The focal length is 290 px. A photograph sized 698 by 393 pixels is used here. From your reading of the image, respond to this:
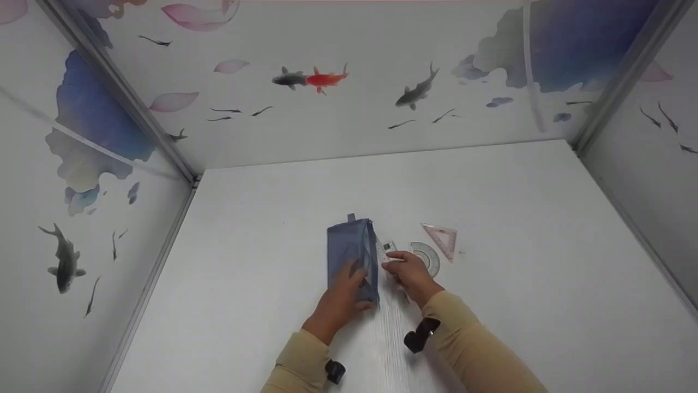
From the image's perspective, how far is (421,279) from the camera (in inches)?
20.13

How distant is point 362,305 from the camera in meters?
0.552

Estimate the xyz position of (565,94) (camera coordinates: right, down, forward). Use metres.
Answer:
(0.570, -0.258, 0.743)

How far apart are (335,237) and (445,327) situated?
1.118 feet

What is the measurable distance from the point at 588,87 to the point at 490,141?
247 millimetres

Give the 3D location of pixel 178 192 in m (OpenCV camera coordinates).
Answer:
(-0.534, -0.012, 0.936)

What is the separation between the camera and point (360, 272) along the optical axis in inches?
21.59

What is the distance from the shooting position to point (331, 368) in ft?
1.551

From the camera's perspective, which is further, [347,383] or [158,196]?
[158,196]

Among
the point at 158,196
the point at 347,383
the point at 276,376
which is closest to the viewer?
the point at 276,376

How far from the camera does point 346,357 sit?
0.558m

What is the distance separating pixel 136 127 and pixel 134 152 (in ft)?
0.225

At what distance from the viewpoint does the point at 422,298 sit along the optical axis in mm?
502

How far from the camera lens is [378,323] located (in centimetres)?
59.0

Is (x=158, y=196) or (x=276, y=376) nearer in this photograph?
(x=276, y=376)

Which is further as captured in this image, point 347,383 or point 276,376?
point 347,383

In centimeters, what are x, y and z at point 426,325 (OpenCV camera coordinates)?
(13.4, 21.1, 47.1)

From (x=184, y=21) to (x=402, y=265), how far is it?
676 mm

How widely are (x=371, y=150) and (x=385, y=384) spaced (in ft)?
1.892

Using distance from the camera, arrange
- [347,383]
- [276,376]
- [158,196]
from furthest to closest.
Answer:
[158,196] → [347,383] → [276,376]

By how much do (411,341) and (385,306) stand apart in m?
0.116

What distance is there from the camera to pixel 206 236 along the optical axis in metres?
0.887

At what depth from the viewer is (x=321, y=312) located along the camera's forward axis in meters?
0.513
